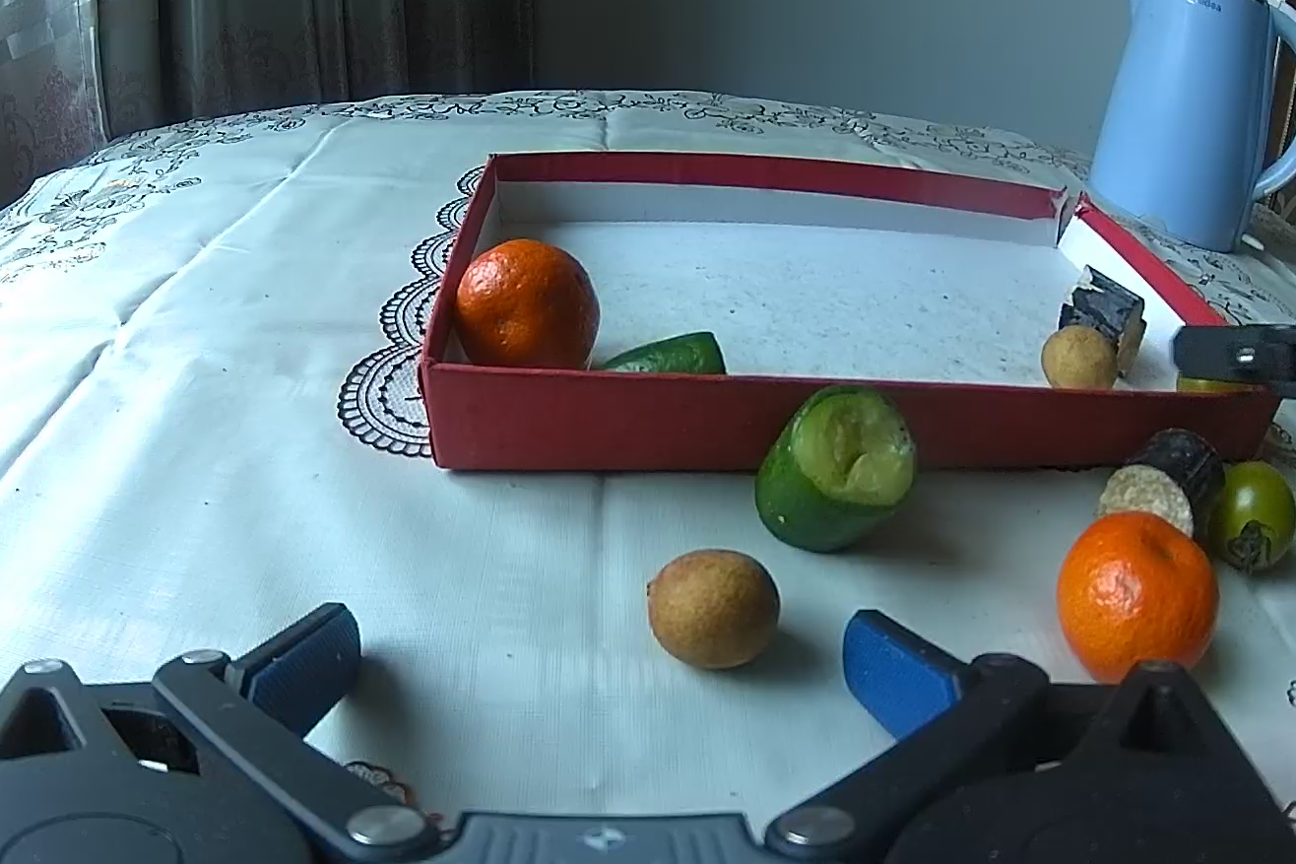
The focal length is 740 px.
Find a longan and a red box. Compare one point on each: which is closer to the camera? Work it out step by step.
Longan: pixel (713, 609), depth ~ 13.9 cm
Red box: pixel (623, 422), depth ~ 18.6 cm
Comparison: 13.9 < 18.6
Answer: longan
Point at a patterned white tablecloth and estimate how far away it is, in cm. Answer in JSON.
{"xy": [132, 423], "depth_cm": 21.1}
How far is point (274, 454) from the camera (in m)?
0.202
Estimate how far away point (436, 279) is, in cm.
29.3
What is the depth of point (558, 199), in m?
0.331
